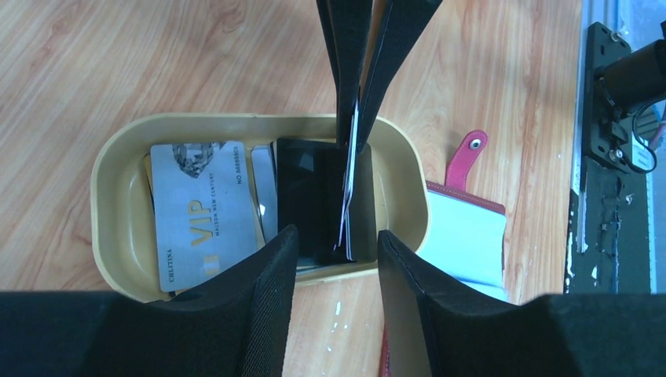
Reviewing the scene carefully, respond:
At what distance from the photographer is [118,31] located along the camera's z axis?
0.725ft

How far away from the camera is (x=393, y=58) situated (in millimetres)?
123

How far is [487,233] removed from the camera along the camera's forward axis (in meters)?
0.281

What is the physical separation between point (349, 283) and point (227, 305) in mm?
181

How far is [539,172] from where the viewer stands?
13.35 inches

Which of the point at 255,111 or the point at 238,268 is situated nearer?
the point at 238,268

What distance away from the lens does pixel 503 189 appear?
0.315 m

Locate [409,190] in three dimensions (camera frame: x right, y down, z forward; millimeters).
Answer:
(50, -1, 242)

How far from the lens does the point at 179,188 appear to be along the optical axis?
198 millimetres

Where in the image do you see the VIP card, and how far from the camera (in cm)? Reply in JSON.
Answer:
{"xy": [204, 212], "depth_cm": 20.0}

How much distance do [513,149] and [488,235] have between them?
104mm

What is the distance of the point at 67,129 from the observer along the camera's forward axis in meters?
0.198

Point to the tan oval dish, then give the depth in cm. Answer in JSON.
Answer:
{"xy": [107, 197], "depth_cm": 17.3}

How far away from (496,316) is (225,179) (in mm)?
191

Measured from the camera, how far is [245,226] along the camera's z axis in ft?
0.677

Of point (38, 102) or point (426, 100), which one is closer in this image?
point (38, 102)

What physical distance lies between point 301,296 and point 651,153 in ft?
1.523

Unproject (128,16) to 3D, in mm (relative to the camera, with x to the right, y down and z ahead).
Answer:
(-142, -118, 225)

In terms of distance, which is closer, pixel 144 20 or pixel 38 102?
pixel 38 102
